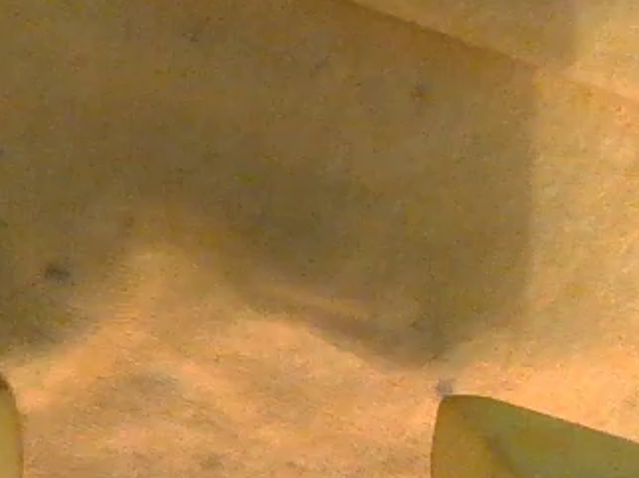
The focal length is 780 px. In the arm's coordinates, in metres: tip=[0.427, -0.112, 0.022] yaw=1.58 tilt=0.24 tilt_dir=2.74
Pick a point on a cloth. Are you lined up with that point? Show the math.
Cloth: at (251, 64)
Going straight down, the gripper lands at: (223, 428)
Offset right in the picture: about 0.002 m
Offset up in the picture: about 0.044 m
Picture right, in the arm's axes = (cos(yaw), sin(yaw)) = (cos(1.58), sin(1.58)) = (-0.009, 1.000)
Picture up, in the arm's axes = (-sin(yaw), cos(yaw)) = (-1.000, -0.009)
Move = offset right * picture right + offset up * picture up = 0.002 * (-0.009, 1.000) + 0.044 * (-1.000, -0.009) = (-0.044, 0.002) m
New position = tip + move = (0.427, -0.112) + (-0.044, 0.002) = (0.383, -0.110) m
Distance to move = sqrt((-0.044)^2 + 0.002^2) = 0.044 m
Lined up (within 0.02 m)? 0.044 >= 0.02, so no
